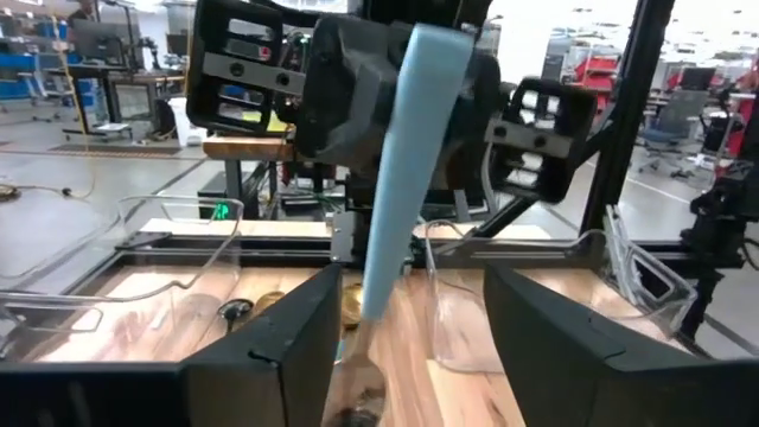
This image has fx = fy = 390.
on the wrist cam picture how far up or down is the light-blue handle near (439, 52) from where the fingers aim
0.061 metres up
Which way is the light-blue handle from the fingertips, left or right, and how far?
0.003 metres right
